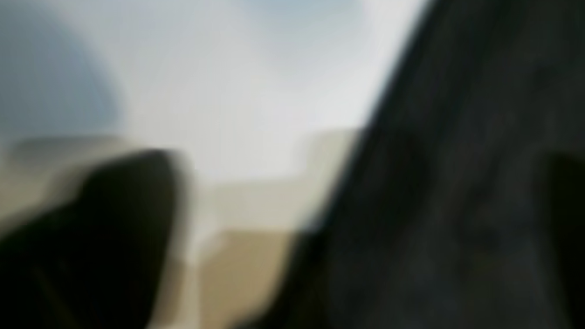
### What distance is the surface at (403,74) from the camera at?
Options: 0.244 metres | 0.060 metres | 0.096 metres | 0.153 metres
0.153 metres

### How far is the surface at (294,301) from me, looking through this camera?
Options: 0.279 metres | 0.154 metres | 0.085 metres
0.154 metres

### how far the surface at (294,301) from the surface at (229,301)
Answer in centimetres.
2.1 centimetres

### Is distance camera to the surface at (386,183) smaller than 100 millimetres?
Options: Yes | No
No

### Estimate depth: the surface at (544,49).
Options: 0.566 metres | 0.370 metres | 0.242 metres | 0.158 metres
0.158 metres

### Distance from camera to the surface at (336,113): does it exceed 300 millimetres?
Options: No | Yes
No

